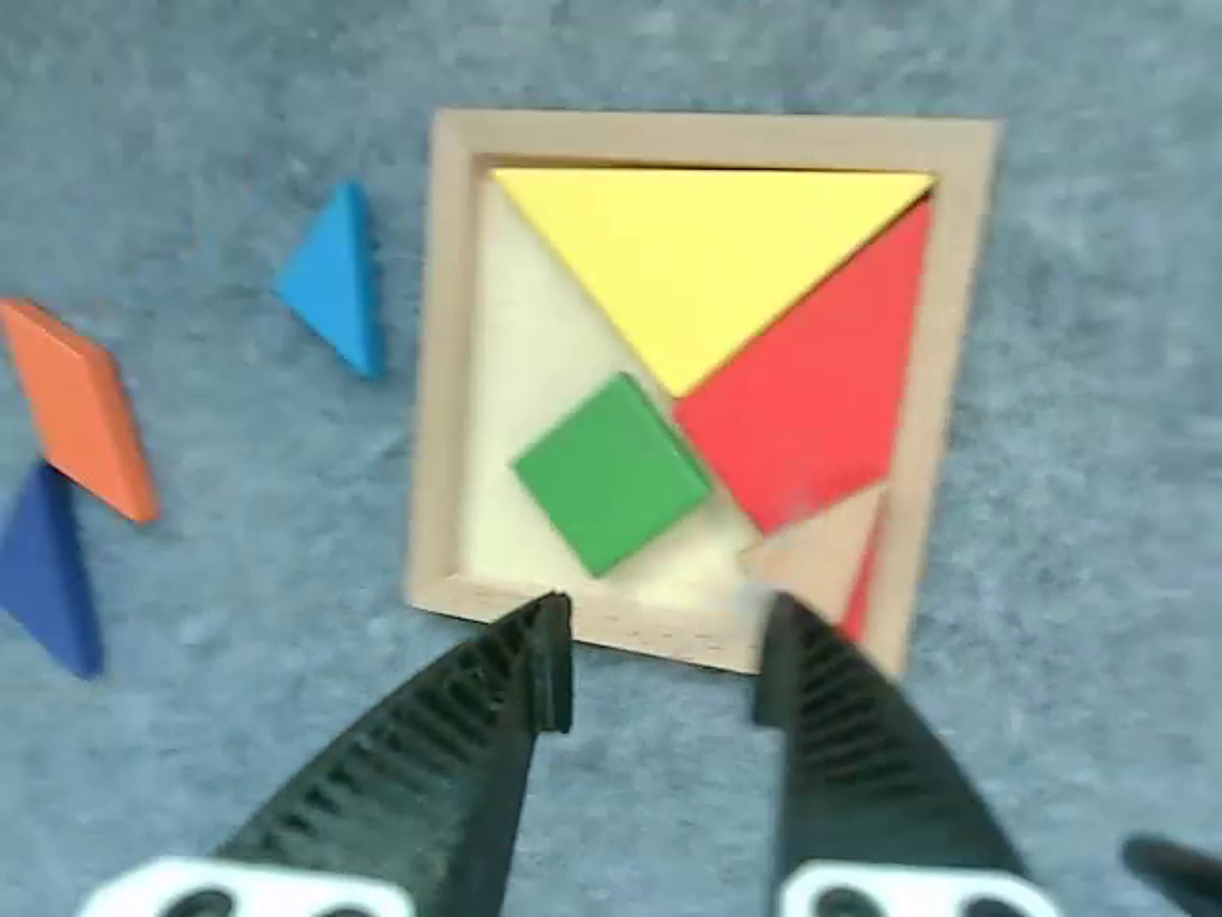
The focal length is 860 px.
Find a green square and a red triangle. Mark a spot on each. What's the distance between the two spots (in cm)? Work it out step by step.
Green square: at (611, 472), depth ≈ 19.7 cm
Red triangle: at (831, 392), depth ≈ 18.3 cm
Offset across the image ≈ 5.0 cm
Depth offset = 19.7 - 18.3 = 1.4 cm
Total distance = √(offset across the image² + depth offset²) = √(5.0² + 1.4²) = 5.2 cm
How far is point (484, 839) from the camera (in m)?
0.087
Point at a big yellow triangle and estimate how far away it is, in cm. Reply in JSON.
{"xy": [716, 251], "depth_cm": 18.4}
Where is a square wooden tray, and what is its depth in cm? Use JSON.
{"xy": [445, 365], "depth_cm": 20.8}
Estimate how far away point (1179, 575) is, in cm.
17.7
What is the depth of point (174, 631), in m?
0.253
